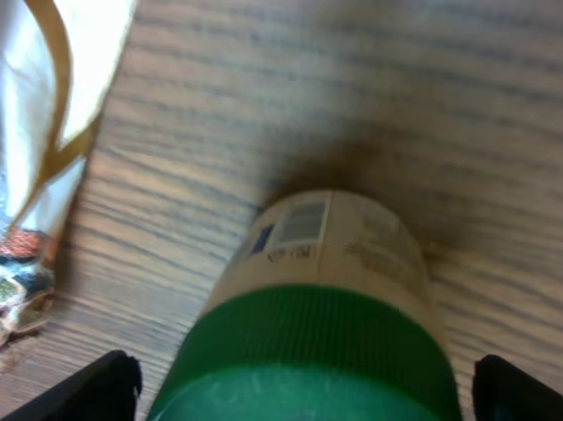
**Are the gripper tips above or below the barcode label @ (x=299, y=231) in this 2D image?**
below

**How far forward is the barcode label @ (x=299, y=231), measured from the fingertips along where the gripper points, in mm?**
24 mm

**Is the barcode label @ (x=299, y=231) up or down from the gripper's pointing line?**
up

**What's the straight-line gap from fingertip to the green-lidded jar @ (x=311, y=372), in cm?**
3.1 cm

